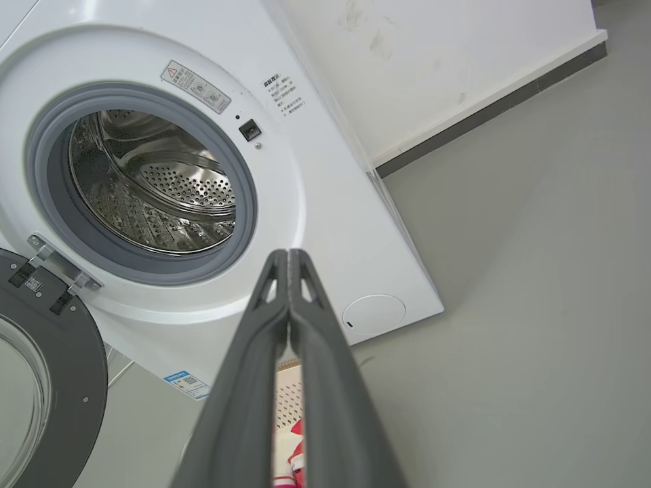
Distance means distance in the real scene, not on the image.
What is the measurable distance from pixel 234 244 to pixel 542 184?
66.8 cm

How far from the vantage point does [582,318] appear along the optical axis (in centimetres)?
54.6

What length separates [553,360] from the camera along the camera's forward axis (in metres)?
0.53

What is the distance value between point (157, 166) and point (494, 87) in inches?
37.29

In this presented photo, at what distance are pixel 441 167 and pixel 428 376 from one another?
619mm

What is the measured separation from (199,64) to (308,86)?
0.13m

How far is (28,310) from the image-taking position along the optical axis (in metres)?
0.46

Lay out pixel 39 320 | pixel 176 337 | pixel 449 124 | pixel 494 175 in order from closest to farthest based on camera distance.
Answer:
pixel 39 320
pixel 176 337
pixel 494 175
pixel 449 124

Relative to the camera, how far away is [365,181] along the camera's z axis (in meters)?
0.46

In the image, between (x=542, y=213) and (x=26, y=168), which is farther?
(x=542, y=213)

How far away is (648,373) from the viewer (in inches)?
18.03

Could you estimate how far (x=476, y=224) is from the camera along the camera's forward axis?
788 millimetres

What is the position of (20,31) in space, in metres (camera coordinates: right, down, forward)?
(-0.334, -0.236, 0.316)

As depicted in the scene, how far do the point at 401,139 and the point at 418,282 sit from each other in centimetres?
60.7

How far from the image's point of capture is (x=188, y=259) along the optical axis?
598 millimetres

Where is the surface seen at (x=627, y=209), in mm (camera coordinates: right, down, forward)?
(522, -60, 629)

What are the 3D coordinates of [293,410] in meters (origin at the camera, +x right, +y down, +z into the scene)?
(-0.060, 0.310, 0.623)

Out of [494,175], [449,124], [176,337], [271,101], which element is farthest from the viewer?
[449,124]

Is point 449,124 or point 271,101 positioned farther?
point 449,124

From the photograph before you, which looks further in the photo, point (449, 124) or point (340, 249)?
point (449, 124)

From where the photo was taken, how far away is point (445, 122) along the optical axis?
3.348 ft

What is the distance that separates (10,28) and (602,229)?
0.91 meters

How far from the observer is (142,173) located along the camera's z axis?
2.731ft
